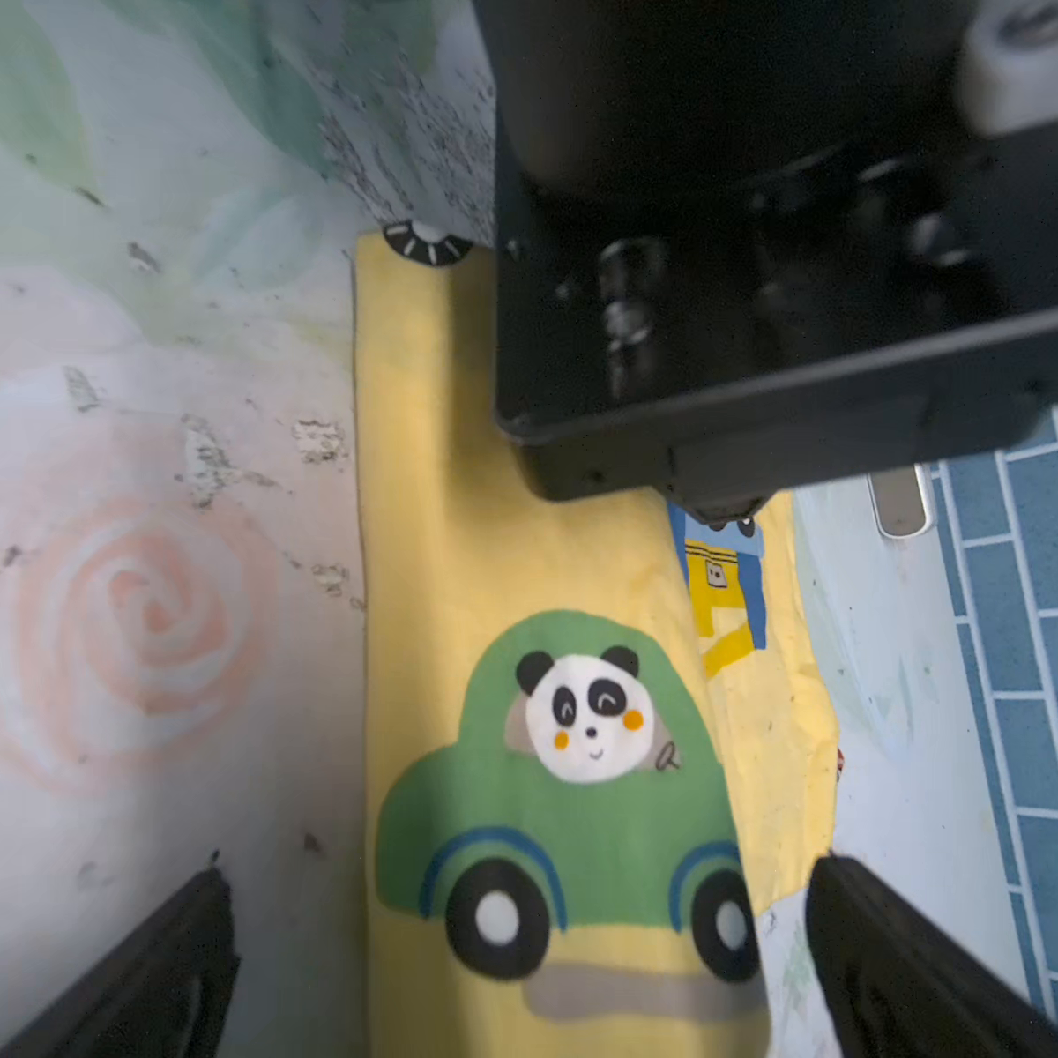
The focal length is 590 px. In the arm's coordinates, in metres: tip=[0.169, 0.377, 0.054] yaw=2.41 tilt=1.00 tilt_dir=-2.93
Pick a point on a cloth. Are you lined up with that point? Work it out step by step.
Cloth: pixel (557, 740)
Going straight down, the gripper lands at: (512, 884)
Error right in the image ~ 0.007 m
Error up in the image ~ 0.021 m
Image right, in the arm's axes = (cos(yaw), sin(yaw)) = (cos(2.41), sin(2.41)) = (-0.744, 0.668)
Image up, in the arm's axes = (-sin(yaw), cos(yaw)) = (-0.668, -0.744)
Move = error right * image right + error up * image up = 0.007 * (-0.744, 0.668) + 0.021 * (-0.668, -0.744) = (-0.019, -0.011) m
Target = tip + move = (0.169, 0.377) + (-0.019, -0.011) = (0.150, 0.366) m
Length of the move = sqrt((-0.019)**2 + (-0.011)**2) = 0.022 m
Lined up (within 0.02 m)? 0.022 >= 0.02, so no
